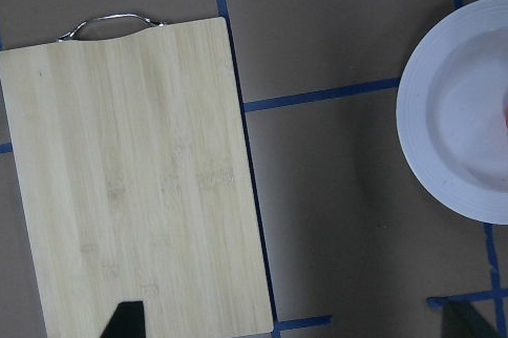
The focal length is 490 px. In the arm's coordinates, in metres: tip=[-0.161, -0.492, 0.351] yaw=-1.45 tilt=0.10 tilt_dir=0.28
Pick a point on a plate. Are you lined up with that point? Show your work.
Plate: pixel (499, 46)
Spot straight below the gripper: (271, 185)
Offset right in the image ~ 0.230 m
Offset up in the image ~ 0.138 m
Image right, in the arm's axes = (cos(yaw), sin(yaw)) = (cos(-1.45), sin(-1.45)) = (0.121, -0.993)
Image up, in the arm's axes = (-sin(yaw), cos(yaw)) = (0.993, 0.121)
Move = offset right * image right + offset up * image up = 0.230 * (0.121, -0.993) + 0.138 * (0.993, 0.121) = (0.165, -0.212) m
New position = tip + move = (-0.161, -0.492) + (0.165, -0.212) = (0.004, -0.704) m
Distance to move = sqrt(0.165**2 + (-0.212)**2) = 0.269 m
Lined up (within 0.02 m)? 0.269 >= 0.02, so no
